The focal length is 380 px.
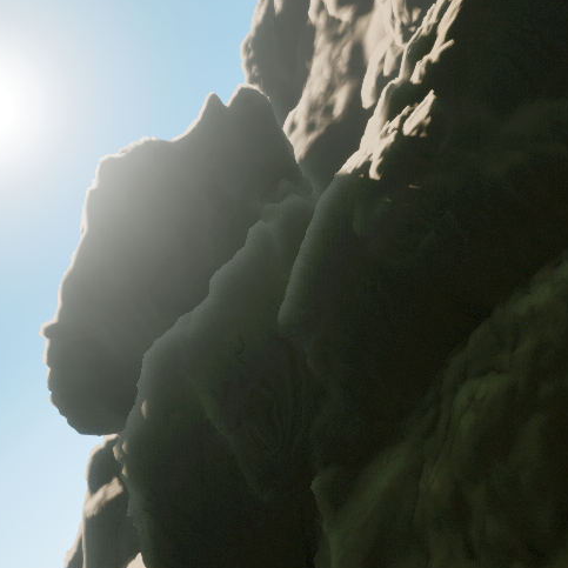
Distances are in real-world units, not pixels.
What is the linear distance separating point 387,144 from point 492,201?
18.2 ft

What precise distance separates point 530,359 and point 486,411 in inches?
88.6

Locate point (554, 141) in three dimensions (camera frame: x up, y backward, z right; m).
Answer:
(5.75, -16.04, 10.91)

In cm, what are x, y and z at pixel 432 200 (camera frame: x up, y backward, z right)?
(356, -1663, 630)

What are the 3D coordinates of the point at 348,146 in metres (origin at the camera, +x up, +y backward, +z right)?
(28.61, -80.15, 13.23)

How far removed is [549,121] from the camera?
16804 millimetres

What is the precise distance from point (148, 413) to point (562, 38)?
28.1 metres

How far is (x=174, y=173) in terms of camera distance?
140ft

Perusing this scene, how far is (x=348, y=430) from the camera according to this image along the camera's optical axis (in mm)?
19927

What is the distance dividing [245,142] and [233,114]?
3979 mm

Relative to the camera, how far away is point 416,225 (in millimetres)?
17155

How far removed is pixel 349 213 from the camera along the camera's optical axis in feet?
66.4

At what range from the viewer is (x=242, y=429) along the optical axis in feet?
69.2

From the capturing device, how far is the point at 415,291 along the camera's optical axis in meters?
18.8

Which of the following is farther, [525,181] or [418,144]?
[418,144]

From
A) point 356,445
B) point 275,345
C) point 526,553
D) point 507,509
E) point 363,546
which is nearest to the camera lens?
point 526,553

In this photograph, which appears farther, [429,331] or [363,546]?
[429,331]

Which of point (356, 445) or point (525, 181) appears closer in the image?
point (525, 181)

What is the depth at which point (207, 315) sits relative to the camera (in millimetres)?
23689

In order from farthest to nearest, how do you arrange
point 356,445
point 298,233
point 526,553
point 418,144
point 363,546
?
point 298,233 → point 356,445 → point 418,144 → point 363,546 → point 526,553

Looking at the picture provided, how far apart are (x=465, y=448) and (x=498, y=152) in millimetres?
12412

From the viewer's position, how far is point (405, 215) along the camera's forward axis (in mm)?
16898

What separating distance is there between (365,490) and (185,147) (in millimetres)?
41489
